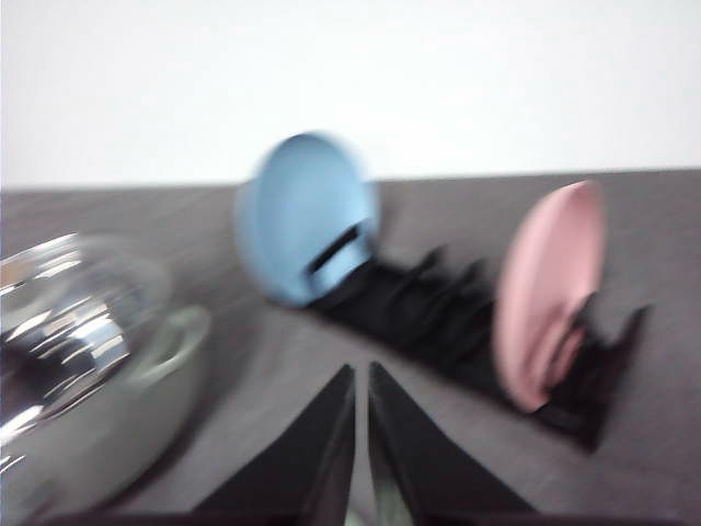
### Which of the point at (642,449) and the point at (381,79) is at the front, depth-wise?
point at (642,449)

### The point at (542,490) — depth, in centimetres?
42.7

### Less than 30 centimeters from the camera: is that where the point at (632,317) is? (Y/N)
N

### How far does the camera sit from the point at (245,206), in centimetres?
53.4

